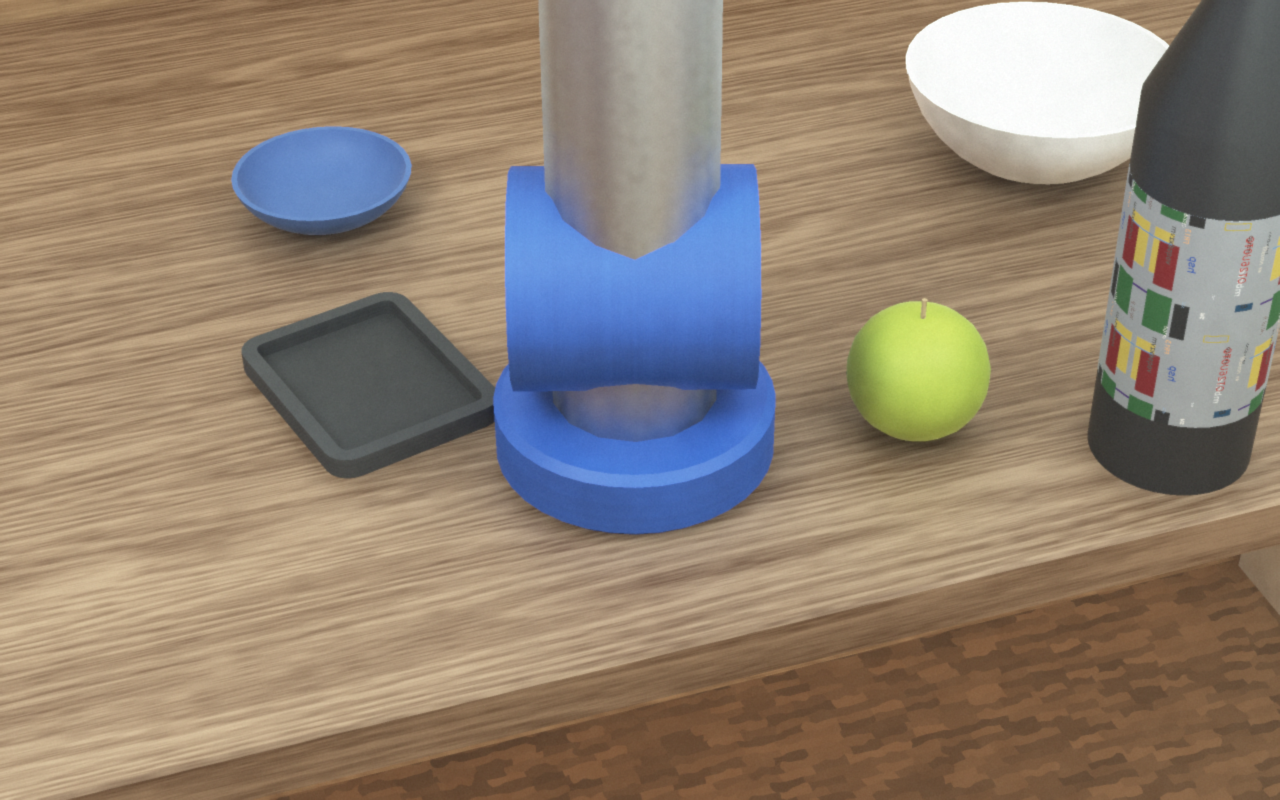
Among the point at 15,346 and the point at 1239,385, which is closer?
the point at 1239,385

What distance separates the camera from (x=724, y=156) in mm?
1218

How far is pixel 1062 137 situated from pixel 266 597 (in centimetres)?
48.9

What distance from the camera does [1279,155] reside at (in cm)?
87.0

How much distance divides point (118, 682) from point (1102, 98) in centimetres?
66.6

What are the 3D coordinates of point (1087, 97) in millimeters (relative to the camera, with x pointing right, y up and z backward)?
(261, 177, -1241)

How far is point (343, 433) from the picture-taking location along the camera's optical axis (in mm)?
1015

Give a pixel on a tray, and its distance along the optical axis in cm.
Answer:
(369, 384), 104.5 cm

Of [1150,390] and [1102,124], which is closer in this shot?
[1150,390]

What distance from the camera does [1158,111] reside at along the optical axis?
2.898ft

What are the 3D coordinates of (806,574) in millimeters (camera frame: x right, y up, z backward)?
(73, -77, -939)

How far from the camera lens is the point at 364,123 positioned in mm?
1251

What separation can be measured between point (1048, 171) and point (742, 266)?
0.316 meters

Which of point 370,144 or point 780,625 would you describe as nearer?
point 780,625

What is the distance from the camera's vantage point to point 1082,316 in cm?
109.2

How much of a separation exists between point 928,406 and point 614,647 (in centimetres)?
19.0

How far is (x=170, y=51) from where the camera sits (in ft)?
4.337

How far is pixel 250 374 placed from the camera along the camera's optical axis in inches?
41.37
